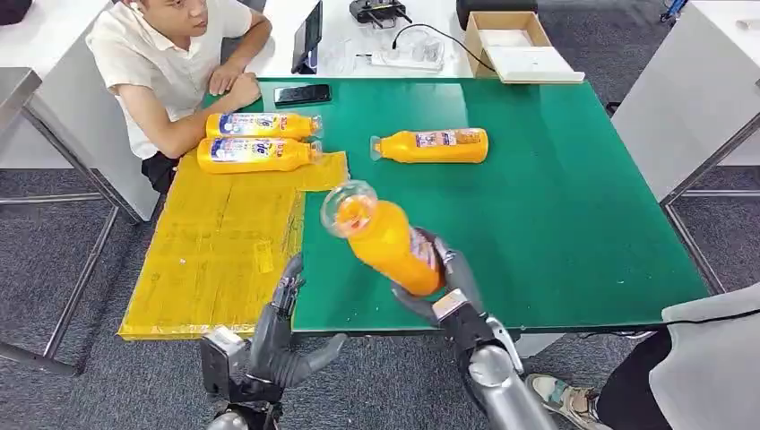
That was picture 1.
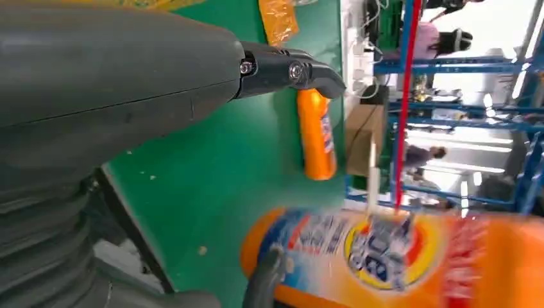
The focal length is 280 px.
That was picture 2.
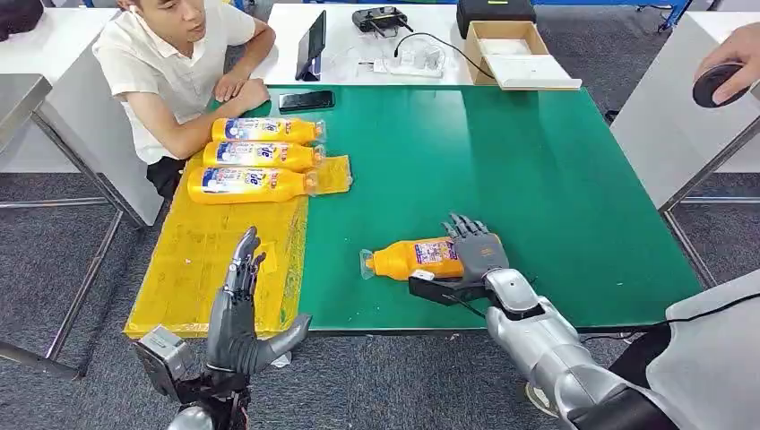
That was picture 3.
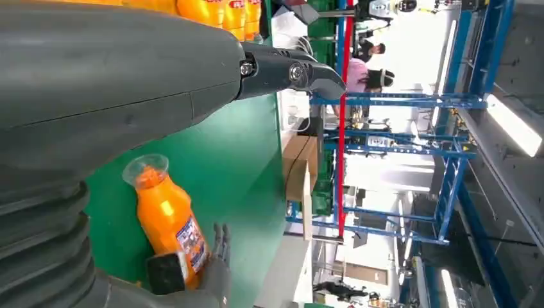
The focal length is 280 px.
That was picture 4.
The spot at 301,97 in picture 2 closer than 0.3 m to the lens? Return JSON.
{"estimate": false}
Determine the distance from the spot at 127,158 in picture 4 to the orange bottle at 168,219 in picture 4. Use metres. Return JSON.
{"estimate_m": 0.111}
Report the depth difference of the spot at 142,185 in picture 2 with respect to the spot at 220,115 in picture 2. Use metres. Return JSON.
{"estimate_m": -0.114}
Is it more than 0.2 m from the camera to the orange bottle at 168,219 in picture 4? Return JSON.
{"estimate": true}
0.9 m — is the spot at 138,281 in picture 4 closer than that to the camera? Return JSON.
{"estimate": true}
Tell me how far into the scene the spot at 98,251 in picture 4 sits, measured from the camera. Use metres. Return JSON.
{"estimate_m": 0.377}
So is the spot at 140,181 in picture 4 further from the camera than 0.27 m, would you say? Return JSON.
{"estimate": true}
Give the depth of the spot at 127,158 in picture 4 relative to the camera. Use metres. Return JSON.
{"estimate_m": 0.417}
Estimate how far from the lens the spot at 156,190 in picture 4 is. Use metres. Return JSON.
{"estimate_m": 0.394}
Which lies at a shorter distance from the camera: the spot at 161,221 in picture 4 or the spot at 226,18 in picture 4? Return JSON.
{"estimate": "spot at 161,221 in picture 4"}
